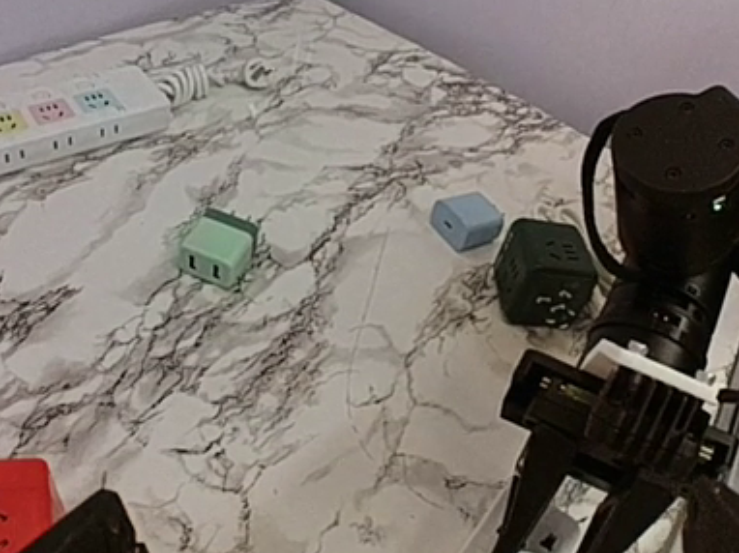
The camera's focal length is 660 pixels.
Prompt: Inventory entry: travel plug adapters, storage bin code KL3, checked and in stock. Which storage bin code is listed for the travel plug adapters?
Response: The storage bin code is KL3.

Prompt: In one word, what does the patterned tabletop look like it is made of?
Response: Marble

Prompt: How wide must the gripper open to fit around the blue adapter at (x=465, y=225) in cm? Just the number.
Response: 5.2

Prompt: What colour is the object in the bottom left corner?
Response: Bright red

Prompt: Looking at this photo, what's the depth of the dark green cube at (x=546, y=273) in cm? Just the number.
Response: 43.5

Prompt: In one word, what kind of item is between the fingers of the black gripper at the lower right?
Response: Adapter

